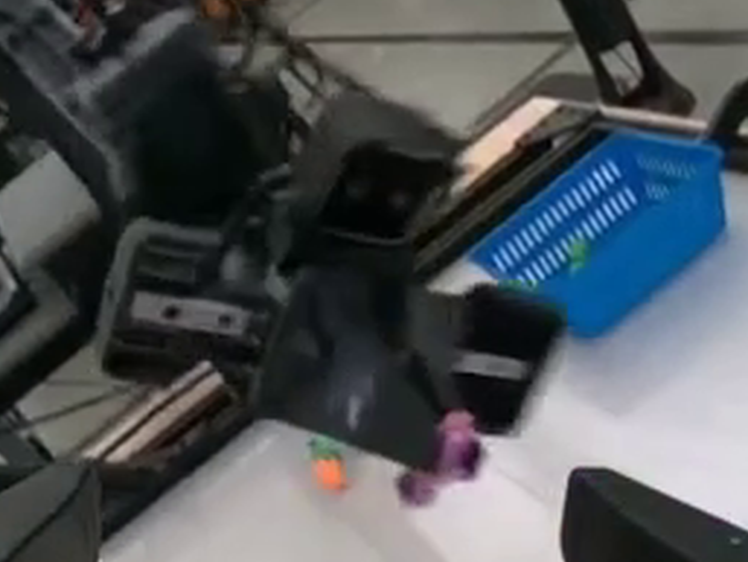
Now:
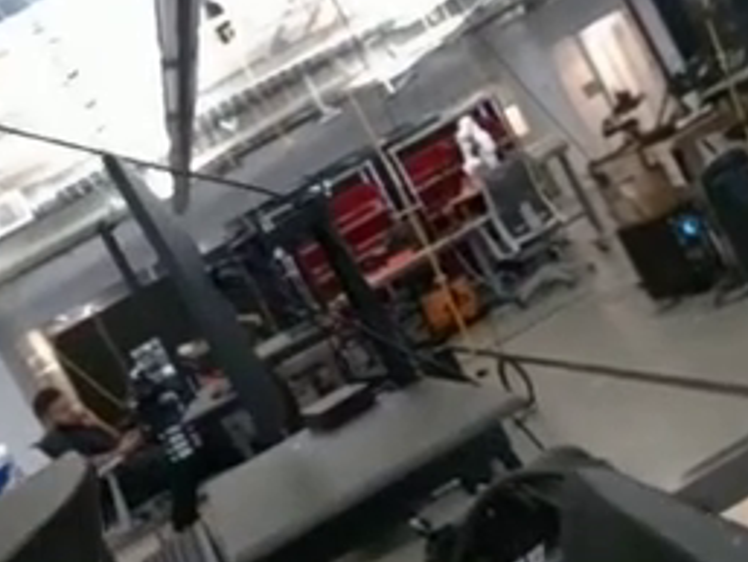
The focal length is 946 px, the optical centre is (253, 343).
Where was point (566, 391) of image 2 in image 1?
[352, 64]
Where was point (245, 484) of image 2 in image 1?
[30, 194]
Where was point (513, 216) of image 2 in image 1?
out of view
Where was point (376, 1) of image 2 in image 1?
out of view
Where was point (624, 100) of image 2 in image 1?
out of view
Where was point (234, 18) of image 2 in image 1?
out of view
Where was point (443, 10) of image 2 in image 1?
out of view
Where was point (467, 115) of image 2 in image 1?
out of view
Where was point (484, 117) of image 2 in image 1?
out of view
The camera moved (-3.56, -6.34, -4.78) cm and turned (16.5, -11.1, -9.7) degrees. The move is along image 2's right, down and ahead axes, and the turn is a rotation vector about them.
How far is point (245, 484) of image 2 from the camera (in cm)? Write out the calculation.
Match in image 1: (30, 194)
Lens distortion: small
Without the rotation = (30, 194) rotated by (-16.5, 11.1, 9.7) degrees = (223, 449)
Shift in y = 449 - 484 = -35 px
Pixels from centre = 449 - 343 = 106 px
Depth = (focal length × move down - pixels from centre × move ahead) / shift = (946 × (-6.34) - 106 × (-4.78)) / (-35) = (-5997.64 - (-506.68)) / (-35) = -5490.96 / (-35) = 156.9 cm
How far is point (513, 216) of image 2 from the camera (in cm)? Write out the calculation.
Match in image 1: out of view, so can't triangulate
Depth by eye ≈ 444.6 cm
